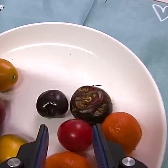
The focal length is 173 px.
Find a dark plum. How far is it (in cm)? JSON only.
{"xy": [51, 103], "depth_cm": 16.2}
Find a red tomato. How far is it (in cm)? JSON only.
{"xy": [75, 135], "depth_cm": 14.0}
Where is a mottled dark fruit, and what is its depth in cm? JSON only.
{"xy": [90, 103], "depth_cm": 15.8}
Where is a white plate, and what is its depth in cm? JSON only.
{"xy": [62, 42], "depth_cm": 21.5}
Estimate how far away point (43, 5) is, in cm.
29.1
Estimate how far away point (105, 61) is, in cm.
19.5
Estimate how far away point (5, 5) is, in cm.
30.3
